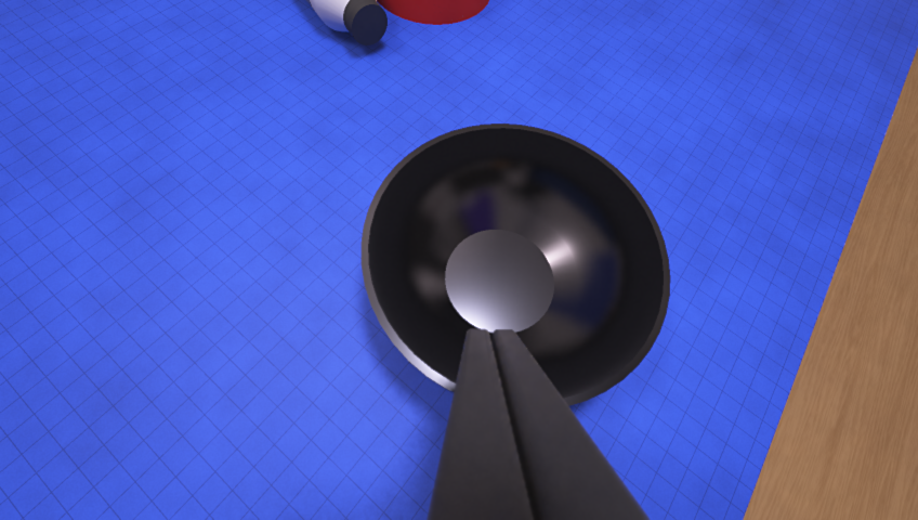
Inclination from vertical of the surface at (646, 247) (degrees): 8°
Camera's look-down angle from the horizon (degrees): 66°
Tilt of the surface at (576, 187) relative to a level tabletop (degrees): 59°
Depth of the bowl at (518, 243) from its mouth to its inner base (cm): 5.0 cm
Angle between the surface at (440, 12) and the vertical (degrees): 0°
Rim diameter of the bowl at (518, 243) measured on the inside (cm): 14.6 cm
